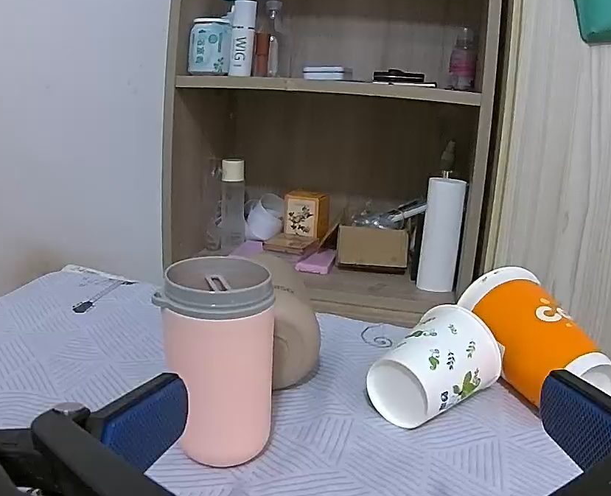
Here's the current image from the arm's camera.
Seen from the camera, of the beige cup at [295, 340] and the grey lid at [219, 305] the further one is the beige cup.
In terms of distance to the camera, between the orange cup at [539, 332] and the table at [74, 347] the larger belongs to the table.
The difference in camera distance, the spot at [603, 328] minus the spot at [528, 475], is 37.8 cm.
Of the spot at [133, 9] and the spot at [221, 174], the one farther from the camera is the spot at [133, 9].
